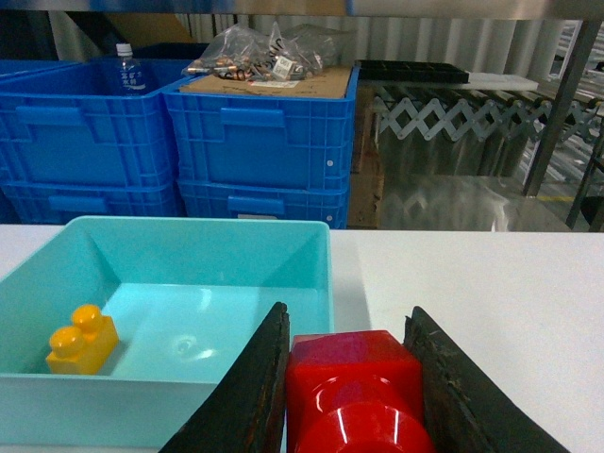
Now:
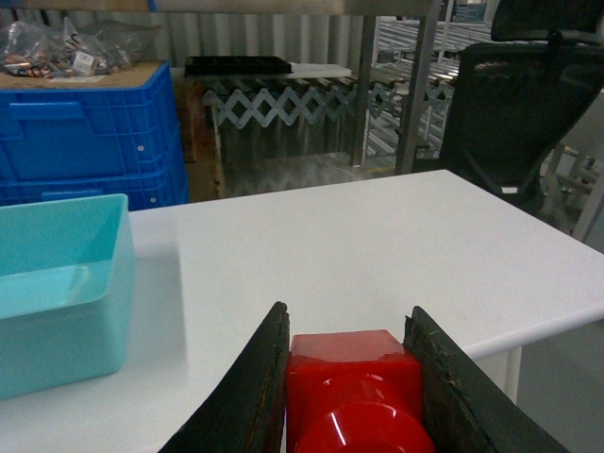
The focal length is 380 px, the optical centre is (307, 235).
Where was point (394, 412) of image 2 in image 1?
on the gripper
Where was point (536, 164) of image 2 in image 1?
out of view
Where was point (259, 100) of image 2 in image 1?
[427, 111]
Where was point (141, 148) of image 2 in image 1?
[330, 163]
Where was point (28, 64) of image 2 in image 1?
[235, 67]
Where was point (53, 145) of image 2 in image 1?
[248, 151]
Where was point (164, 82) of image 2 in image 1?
[354, 91]
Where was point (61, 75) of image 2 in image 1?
[260, 78]
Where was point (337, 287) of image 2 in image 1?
[579, 393]
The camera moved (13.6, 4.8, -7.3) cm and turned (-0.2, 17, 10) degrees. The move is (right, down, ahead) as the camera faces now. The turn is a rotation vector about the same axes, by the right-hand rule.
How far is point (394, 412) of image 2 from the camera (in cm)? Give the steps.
Same point in image 1: it moves with the camera, so can't triangulate
Depth ≈ 7.1 cm
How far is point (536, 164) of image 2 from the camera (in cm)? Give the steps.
Same point in image 1: out of view, so can't triangulate
Depth ≈ 132.0 cm
